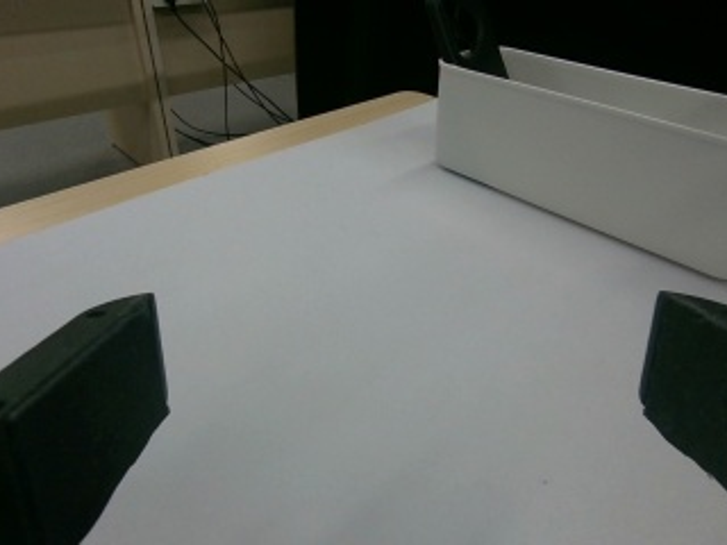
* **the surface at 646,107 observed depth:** 39.8 centimeters
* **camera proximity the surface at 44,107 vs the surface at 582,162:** the surface at 582,162
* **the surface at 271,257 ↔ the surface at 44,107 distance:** 146.2 centimeters
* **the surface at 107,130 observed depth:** 204.6 centimeters
